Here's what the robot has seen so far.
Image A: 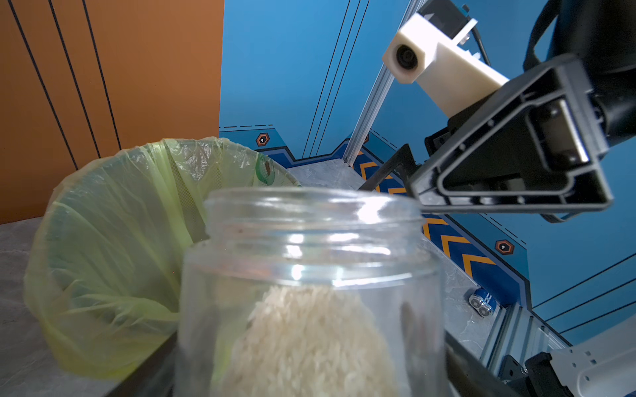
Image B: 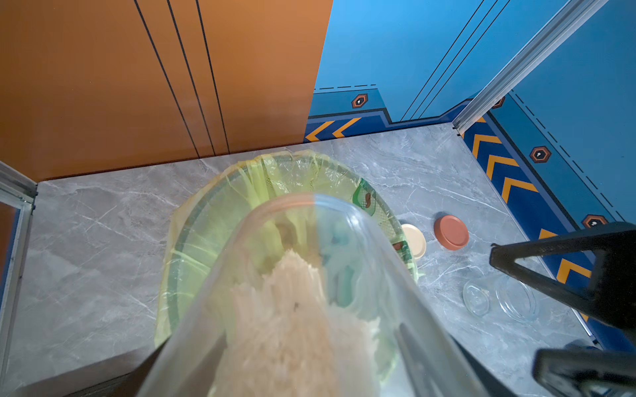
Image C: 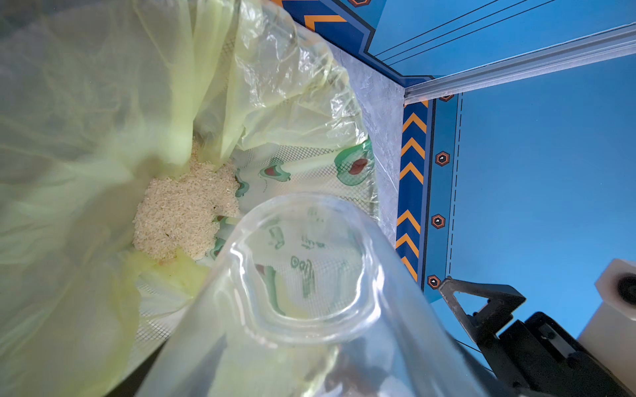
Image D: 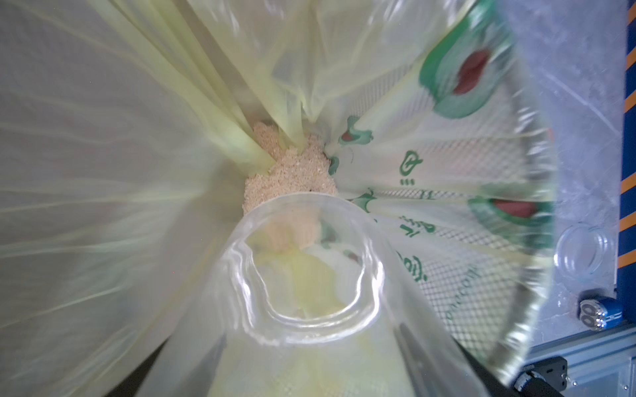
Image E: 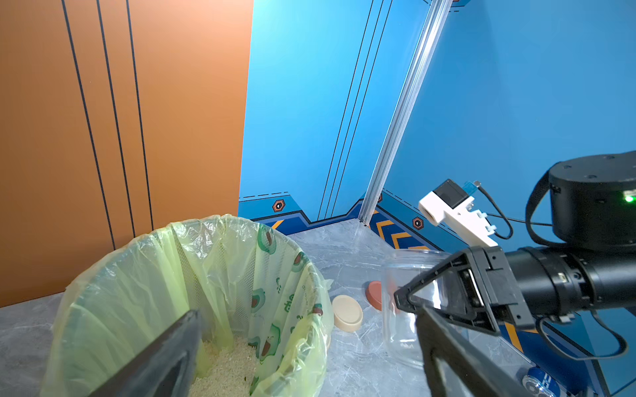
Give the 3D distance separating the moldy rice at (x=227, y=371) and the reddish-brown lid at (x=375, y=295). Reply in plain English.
The distance from the moldy rice at (x=227, y=371) to the reddish-brown lid at (x=375, y=295) is 399 millimetres.
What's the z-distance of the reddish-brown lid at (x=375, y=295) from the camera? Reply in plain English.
The photo places the reddish-brown lid at (x=375, y=295) at a depth of 613 millimetres.
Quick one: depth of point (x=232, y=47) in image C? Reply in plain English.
Point (x=232, y=47) in image C lies at roughly 123 millimetres from the camera.
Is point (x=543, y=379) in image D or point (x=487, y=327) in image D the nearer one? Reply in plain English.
Looking at point (x=543, y=379) in image D and point (x=487, y=327) in image D, the camera sits closer to point (x=487, y=327) in image D.
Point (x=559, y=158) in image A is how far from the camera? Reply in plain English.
Point (x=559, y=158) in image A lies at roughly 100 millimetres from the camera.
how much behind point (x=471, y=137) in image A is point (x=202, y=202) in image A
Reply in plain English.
The camera's distance to point (x=202, y=202) in image A is greater than its distance to point (x=471, y=137) in image A by 214 millimetres.
